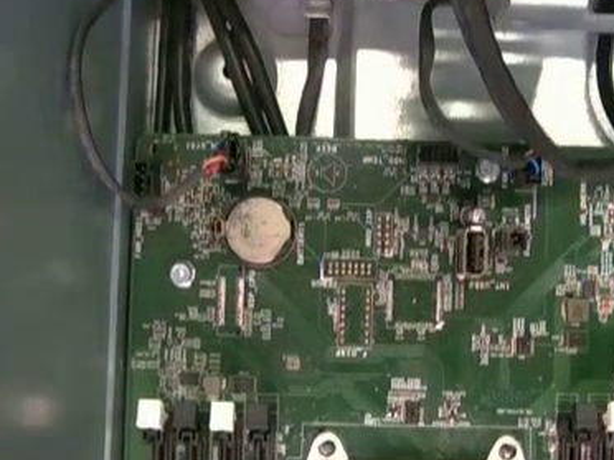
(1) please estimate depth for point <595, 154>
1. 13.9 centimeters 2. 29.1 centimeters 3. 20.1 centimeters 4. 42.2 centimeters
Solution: 3. 20.1 centimeters
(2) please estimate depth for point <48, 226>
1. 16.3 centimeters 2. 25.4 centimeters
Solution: 1. 16.3 centimeters
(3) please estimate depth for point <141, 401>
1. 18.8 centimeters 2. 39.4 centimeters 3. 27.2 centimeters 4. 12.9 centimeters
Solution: 1. 18.8 centimeters
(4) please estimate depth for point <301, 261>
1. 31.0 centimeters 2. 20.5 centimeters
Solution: 2. 20.5 centimeters
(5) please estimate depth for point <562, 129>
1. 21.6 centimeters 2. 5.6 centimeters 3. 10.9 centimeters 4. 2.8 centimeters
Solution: 1. 21.6 centimeters
